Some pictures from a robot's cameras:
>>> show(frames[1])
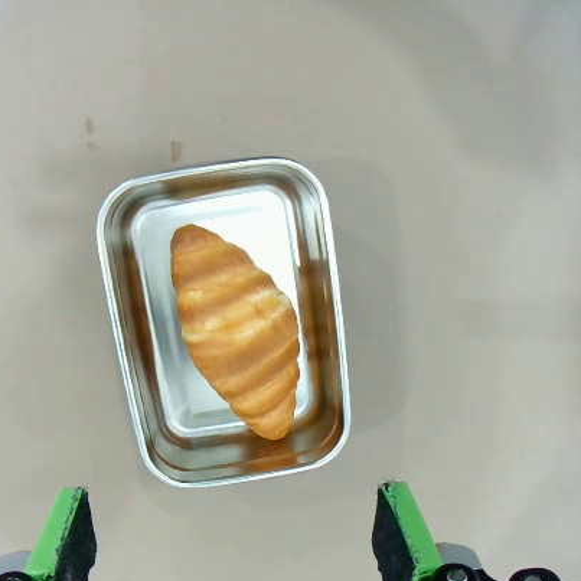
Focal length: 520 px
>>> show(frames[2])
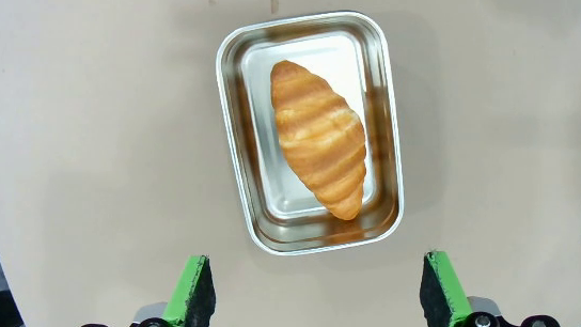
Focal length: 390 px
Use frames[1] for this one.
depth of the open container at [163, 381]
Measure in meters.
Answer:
The open container at [163, 381] lies at roughly 0.350 m from the camera.
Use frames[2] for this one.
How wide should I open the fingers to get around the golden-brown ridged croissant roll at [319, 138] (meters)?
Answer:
The breadth of the golden-brown ridged croissant roll at [319, 138] is about 0.067 m.
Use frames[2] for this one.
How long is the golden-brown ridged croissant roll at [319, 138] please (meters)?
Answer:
The longest measurement of the golden-brown ridged croissant roll at [319, 138] is around 0.128 m.
